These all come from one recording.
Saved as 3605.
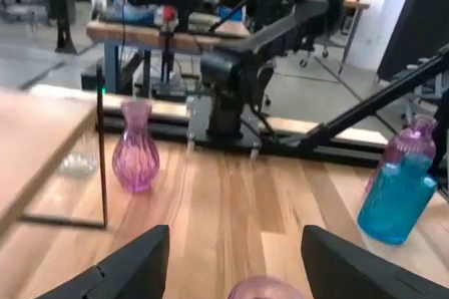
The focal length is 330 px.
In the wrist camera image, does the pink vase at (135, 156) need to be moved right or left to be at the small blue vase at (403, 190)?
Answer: Right
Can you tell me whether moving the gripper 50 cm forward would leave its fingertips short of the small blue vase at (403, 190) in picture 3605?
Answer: No
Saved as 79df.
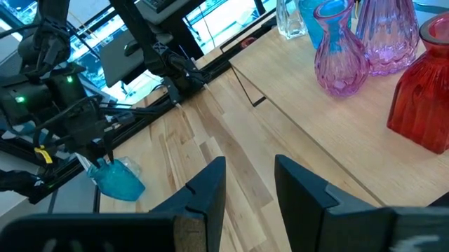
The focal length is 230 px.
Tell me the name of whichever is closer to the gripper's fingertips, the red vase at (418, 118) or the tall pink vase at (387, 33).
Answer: The red vase
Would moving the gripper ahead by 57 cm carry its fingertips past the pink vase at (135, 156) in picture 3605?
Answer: Yes
